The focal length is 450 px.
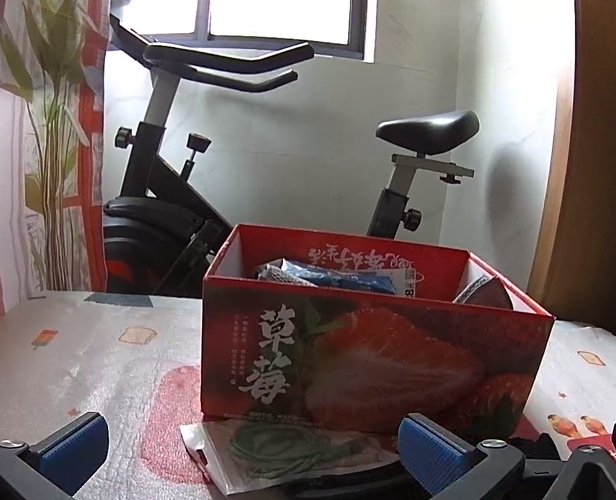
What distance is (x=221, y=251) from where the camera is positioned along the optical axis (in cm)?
42.8

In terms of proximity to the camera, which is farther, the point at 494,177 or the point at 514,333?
the point at 494,177

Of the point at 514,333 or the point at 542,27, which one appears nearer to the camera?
the point at 514,333

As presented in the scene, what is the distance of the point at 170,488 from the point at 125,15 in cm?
150.1

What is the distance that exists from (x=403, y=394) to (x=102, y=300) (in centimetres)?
45.1

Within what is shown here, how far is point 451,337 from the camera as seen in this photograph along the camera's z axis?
1.157 ft

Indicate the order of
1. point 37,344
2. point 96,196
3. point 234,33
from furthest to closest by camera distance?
point 234,33 > point 96,196 > point 37,344

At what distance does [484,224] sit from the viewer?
1083 mm

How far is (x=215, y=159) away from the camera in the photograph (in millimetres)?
1269

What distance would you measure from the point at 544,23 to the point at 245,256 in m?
0.801

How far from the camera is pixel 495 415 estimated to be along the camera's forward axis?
1.230 feet

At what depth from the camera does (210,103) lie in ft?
4.027

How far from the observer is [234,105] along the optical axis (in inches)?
48.62

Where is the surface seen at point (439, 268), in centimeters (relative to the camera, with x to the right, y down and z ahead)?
(17.2, 2.0, 57.1)

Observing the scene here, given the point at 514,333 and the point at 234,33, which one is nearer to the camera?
the point at 514,333

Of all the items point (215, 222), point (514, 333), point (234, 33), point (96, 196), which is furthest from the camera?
point (234, 33)

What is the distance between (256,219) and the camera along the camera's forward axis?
4.318 ft

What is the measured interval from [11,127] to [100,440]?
21.70 inches

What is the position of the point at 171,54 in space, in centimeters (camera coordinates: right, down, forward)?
(-23.7, -36.5, 74.4)

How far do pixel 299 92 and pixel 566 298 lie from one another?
878 mm

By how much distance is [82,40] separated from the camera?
0.663 m

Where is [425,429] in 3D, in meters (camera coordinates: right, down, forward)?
(0.035, 0.050, 0.119)

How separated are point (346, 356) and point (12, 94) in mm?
531
